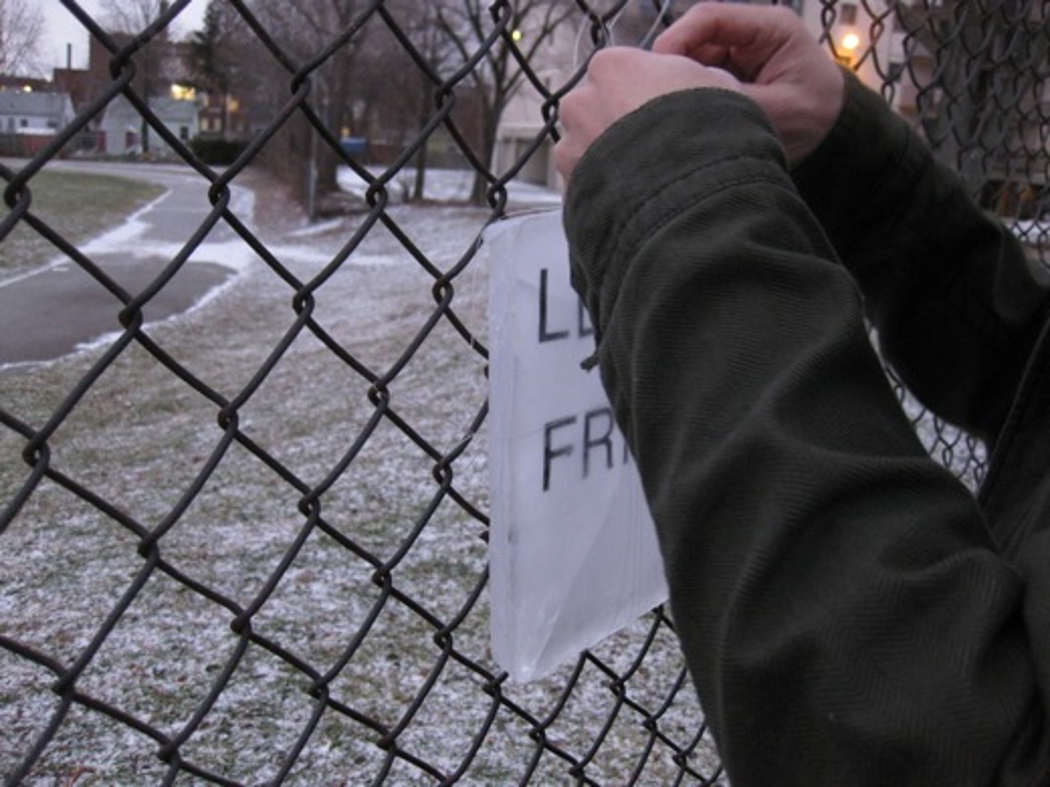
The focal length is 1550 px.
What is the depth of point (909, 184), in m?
1.029
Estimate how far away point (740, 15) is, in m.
0.896
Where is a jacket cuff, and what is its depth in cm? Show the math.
Position in the image: (659, 178)
Edges: (570, 255), (750, 99)
Size in pixels = √((750 - 570)² + (255 - 99)²) = 238 px
Physical size ≈ 11.5 cm
Depth = focal length × physical size / size in pixels = 1550 × 11.5 / 238 = 74.9 cm
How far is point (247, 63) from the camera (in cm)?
96.1
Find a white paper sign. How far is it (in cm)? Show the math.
Position in the image: (554, 469)
Edges: (530, 214), (574, 654)
Size in pixels = √((574 - 530)² + (654 - 214)²) = 442 px
Physical size ≈ 27.7 cm
Depth = focal length × physical size / size in pixels = 1550 × 27.7 / 442 = 97.1 cm
